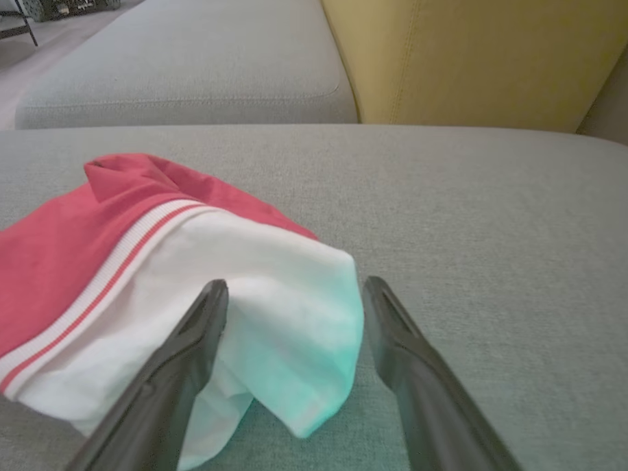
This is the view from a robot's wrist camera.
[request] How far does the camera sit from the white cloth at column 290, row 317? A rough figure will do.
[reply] 12 centimeters.
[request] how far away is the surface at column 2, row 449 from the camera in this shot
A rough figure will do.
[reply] 12 centimeters.
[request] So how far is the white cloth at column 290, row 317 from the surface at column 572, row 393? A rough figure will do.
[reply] 14 centimeters.
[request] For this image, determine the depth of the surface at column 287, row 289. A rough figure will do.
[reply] 12 centimeters.
